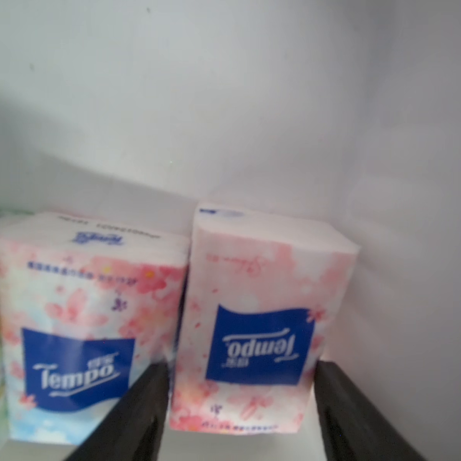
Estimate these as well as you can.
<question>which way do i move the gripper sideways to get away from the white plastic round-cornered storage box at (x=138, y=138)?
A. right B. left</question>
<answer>A</answer>
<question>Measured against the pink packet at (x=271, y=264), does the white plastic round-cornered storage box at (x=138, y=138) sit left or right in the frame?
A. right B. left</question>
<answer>B</answer>
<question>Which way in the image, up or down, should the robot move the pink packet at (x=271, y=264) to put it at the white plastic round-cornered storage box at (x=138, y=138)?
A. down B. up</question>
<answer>B</answer>
